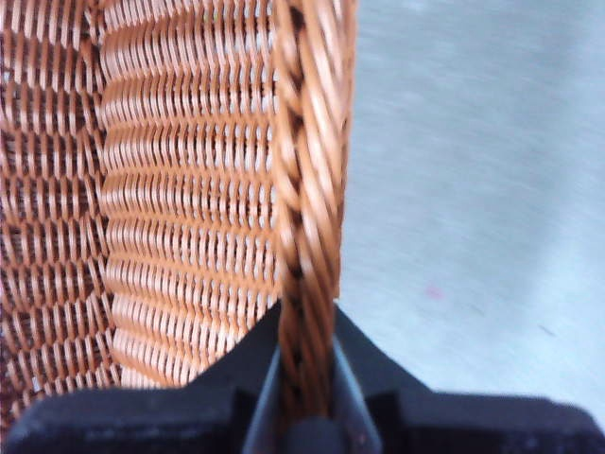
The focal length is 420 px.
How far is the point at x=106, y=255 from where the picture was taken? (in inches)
9.8 inches.
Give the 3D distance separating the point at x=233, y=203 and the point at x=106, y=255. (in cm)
10.8 centimeters.
